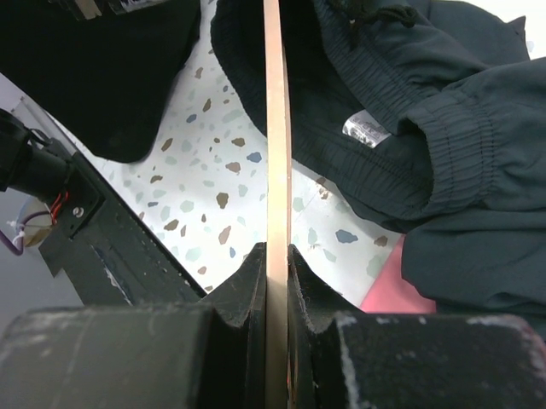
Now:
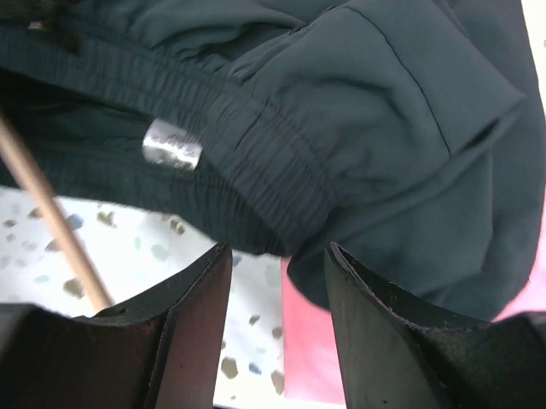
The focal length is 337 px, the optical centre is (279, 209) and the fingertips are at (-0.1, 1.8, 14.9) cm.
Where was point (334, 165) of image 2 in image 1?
[503, 154]
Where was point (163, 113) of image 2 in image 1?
[374, 110]
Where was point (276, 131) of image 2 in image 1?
[471, 111]
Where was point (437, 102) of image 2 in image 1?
out of view
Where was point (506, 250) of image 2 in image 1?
out of view
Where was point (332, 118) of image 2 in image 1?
[521, 113]
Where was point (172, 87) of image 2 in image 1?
[391, 97]
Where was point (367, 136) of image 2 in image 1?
[544, 144]
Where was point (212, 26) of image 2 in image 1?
[445, 61]
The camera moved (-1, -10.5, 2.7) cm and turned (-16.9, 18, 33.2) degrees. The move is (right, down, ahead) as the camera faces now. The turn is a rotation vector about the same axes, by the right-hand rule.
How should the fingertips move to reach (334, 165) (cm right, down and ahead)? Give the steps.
In image 1: (503, 154)
Lens distortion: small
With the camera's turn undone = (503, 154) rotated by (16.9, -18, -33.2) degrees = (305, -28)
Parallax in y = -28 − 165 = -193 px
Pixels from centre = -28 − 209 = -237 px
Depth = (focal length × move down − pixels from centre × move ahead) ÷ parallax = (337 × (-10.5) − (-237) × 2.7) ÷ (-193) = (-3538.5 − (-639.9)) ÷ (-193) = -2898.6 ÷ (-193) = 15.0 cm
Right of the camera = (x − centre x) × depth ÷ focal length = (334 − 279) × 15.0 ÷ 337 = 2.4 cm
Down from the camera = (y − centre y) × depth ÷ focal length = (165 − 209) × 15.0 ÷ 337 = -2.0 cm
From the fingertips = (right, down, depth) − fingertips = (2.4, -2.0, 15.0) − (-0.1, 1.8, 14.9) = (2.5, -3.8, 0.1) cm
If I closed now, would that point be between the fingertips? no
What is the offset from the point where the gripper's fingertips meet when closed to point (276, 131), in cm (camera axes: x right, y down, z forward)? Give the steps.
In image 1: (471, 111)
Lens distortion: small
With the camera's turn undone = (471, 111) rotated by (16.9, -18, -33.2) degrees = (257, -62)
Parallax in y = -62 − 131 = -193 px
Pixels from centre = -62 − 209 = -271 px
Depth = (focal length × move down − pixels from centre × move ahead) ÷ parallax = (337 × (-10.5) − (-271) × 2.7) ÷ (-193) = (-3538.5 − (-731.7)) ÷ (-193) = -2806.8 ÷ (-193) = 14.5 cm
Right of the camera = (x − centre x) × depth ÷ focal length = (276 − 279) × 14.5 ÷ 337 = -0.1 cm
Down from the camera = (y − centre y) × depth ÷ focal length = (131 − 209) × 14.5 ÷ 337 = -3.4 cm
From the fingertips = (right, down, depth) − fingertips = (-0.1, -3.4, 14.5) − (-0.1, 1.8, 14.9) = (0.0, -5.2, -0.4) cm
If I closed now, would that point be between the fingertips? no
